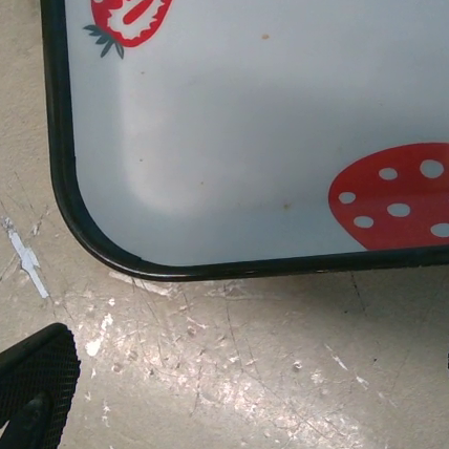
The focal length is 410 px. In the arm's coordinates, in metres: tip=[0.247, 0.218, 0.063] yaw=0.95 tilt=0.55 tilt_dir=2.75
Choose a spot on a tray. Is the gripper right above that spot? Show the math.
Tray: pixel (266, 112)
Spot straight below the gripper: (285, 298)
Offset right in the image ≈ -0.005 m
Offset up in the image ≈ 0.069 m
Image right, in the arm's axes = (cos(yaw), sin(yaw)) = (cos(0.95), sin(0.95)) = (0.582, 0.813)
Image up, in the arm's axes = (-sin(yaw), cos(yaw)) = (-0.813, 0.582)
Move = offset right × image right + offset up × image up = -0.005 × (0.582, 0.813) + 0.069 × (-0.813, 0.582) = (-0.059, 0.036) m
Target = tip + move = (0.247, 0.218) + (-0.059, 0.036) = (0.188, 0.254) m
Distance to move = √((-0.059)² + 0.036²) = 0.069 m
Lined up (within 0.02 m)? 0.069 ≥ 0.02, so no
